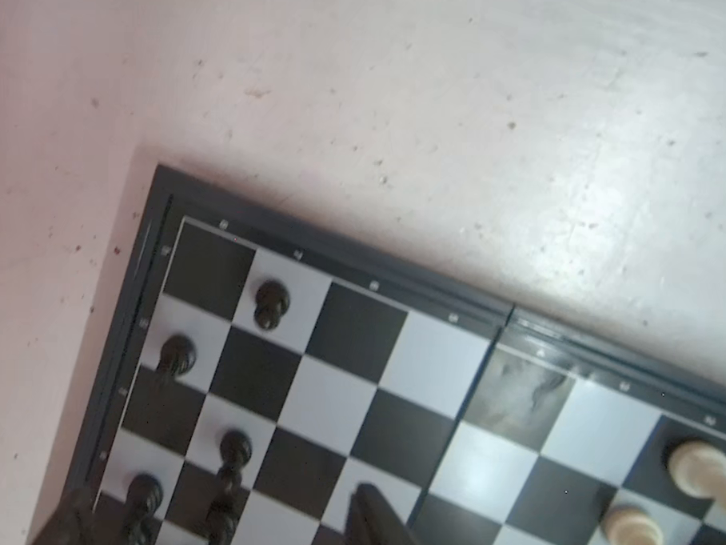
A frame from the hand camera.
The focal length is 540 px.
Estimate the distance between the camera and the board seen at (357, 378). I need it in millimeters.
198 mm
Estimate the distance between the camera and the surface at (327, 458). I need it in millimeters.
204 mm
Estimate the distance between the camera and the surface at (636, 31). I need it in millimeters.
197 mm
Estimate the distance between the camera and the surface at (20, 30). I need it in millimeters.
173 mm
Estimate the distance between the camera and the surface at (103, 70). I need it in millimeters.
181 mm
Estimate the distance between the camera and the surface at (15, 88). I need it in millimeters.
179 mm
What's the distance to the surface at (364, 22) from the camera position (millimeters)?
187 mm
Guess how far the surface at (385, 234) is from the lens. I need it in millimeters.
206 mm
